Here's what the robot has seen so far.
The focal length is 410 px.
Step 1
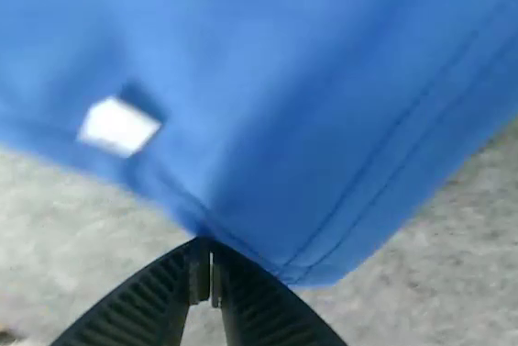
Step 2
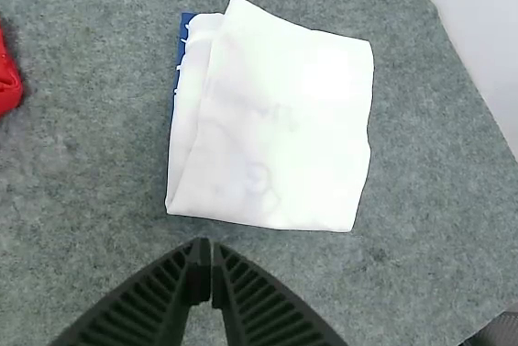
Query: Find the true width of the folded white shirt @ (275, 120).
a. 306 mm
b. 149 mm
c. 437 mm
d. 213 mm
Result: b
